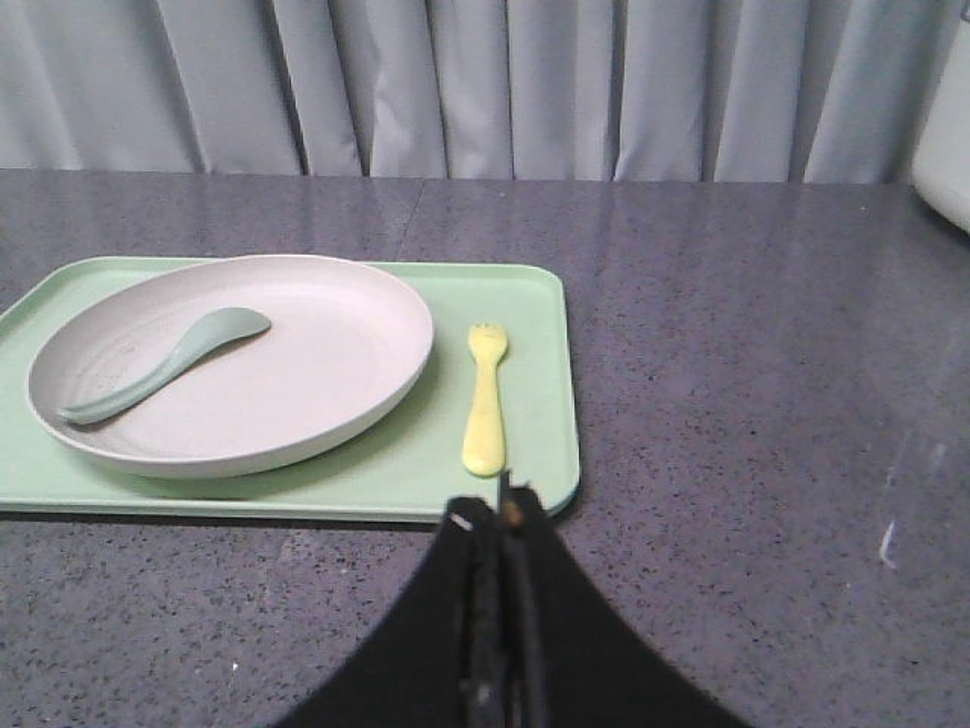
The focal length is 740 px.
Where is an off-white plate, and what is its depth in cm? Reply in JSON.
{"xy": [229, 357], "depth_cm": 46.3}
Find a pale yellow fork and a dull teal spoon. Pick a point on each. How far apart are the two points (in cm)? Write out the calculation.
Pale yellow fork: pixel (485, 401), depth ≈ 42.6 cm
Dull teal spoon: pixel (168, 366), depth ≈ 44.4 cm
Offset in the image plane ≈ 18.8 cm
Depth offset = 44.4 - 42.6 = 1.8 cm
Straight-line distance = sqrt(offset in the image plane^2 + depth offset^2) = sqrt(18.8^2 + 1.8^2) = 18.9 cm
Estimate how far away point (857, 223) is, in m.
0.66
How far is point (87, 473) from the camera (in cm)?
38.0
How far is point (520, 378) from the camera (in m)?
0.45
